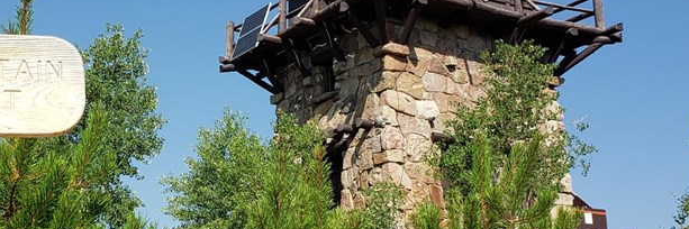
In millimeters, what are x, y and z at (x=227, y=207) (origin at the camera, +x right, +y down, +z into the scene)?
(-1866, 1490, 15769)

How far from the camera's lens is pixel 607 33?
19070 millimetres

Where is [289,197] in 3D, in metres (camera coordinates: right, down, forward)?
(-0.27, 0.40, 4.78)

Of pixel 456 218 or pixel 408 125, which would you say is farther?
pixel 408 125

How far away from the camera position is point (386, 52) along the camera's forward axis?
56.2 ft

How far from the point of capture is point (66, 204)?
4.10 m

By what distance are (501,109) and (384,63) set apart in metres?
2.27

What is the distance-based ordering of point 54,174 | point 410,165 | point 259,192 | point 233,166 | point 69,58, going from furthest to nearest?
point 410,165 → point 233,166 → point 259,192 → point 54,174 → point 69,58

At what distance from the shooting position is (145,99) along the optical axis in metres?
16.3

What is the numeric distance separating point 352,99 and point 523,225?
12.2 metres

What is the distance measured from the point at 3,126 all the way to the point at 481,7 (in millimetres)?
14977

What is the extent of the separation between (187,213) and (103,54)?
350 centimetres

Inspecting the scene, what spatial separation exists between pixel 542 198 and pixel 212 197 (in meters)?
11.8

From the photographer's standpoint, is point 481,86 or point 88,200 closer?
point 88,200

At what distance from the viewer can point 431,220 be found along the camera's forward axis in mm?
5987

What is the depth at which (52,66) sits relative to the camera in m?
3.11

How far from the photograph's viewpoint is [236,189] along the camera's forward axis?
1338 cm

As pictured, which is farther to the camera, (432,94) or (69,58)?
(432,94)

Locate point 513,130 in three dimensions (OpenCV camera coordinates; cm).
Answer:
(253, 25, 1564)

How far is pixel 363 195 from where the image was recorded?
16.7 meters

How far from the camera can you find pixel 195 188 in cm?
1801

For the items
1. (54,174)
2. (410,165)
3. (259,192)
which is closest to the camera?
(54,174)

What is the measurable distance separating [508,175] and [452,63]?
12.4 m
